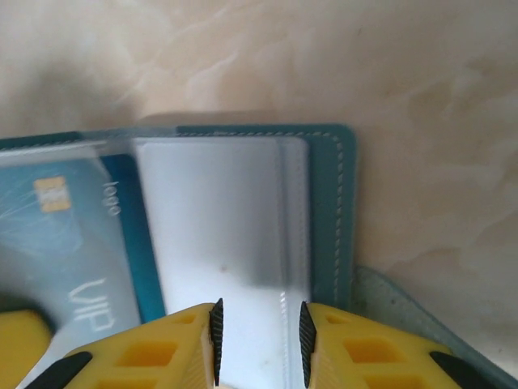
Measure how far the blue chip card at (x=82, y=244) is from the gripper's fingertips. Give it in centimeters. 6.5 centimeters
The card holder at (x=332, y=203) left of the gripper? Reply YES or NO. NO
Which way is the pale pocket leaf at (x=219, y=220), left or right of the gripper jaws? left
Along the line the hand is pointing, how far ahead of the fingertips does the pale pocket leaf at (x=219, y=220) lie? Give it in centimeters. 2.6 centimeters
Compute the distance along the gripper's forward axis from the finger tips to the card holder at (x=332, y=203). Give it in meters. 0.013 meters
